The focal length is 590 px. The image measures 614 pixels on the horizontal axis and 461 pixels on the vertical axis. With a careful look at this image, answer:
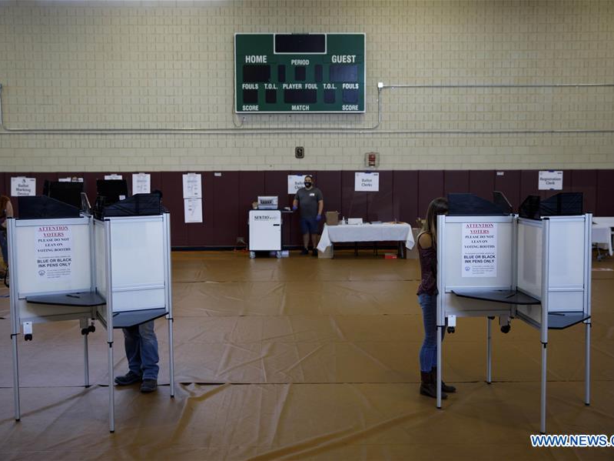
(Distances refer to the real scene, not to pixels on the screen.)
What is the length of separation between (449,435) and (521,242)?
4.79 ft

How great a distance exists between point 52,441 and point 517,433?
3.05m

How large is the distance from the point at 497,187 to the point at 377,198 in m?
2.92

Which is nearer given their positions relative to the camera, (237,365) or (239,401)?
(239,401)

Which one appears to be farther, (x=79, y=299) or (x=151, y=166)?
(x=151, y=166)

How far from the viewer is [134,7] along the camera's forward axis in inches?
545

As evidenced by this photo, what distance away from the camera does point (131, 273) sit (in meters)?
4.30

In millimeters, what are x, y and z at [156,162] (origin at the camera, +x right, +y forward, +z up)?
(-3610, 14214, 1620)

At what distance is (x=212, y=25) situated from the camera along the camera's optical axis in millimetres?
13935

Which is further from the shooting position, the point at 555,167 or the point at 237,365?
the point at 555,167

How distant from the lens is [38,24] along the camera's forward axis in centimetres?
1381

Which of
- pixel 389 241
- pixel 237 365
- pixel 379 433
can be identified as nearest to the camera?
pixel 379 433

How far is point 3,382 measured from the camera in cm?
498

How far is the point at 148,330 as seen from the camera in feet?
15.9

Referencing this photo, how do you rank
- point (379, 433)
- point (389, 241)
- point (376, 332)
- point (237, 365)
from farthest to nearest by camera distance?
point (389, 241), point (376, 332), point (237, 365), point (379, 433)

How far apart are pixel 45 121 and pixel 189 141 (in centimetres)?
338

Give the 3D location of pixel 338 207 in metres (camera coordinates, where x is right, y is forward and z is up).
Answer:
(0.76, 14.39, 0.56)

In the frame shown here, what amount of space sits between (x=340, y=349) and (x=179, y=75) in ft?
32.7

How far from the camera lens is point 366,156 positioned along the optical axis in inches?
564

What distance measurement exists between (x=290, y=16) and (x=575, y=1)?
673 centimetres

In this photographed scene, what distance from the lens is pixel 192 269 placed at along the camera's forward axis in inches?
455

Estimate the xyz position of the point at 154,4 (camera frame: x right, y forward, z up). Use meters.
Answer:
(-3.56, 13.87, 5.28)

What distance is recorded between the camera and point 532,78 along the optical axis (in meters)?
14.2
